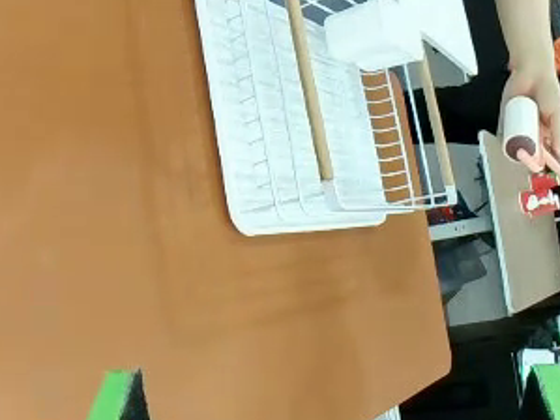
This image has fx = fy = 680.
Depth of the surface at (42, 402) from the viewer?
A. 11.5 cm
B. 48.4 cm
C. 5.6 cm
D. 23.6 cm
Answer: B
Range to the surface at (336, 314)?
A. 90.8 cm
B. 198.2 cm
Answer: A
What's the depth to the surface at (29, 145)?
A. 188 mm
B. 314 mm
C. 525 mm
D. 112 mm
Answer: C
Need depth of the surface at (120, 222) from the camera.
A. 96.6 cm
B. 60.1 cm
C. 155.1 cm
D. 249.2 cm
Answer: B
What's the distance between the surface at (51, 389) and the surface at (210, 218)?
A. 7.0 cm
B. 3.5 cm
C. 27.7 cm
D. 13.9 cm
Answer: C
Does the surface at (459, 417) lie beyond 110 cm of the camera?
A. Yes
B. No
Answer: A
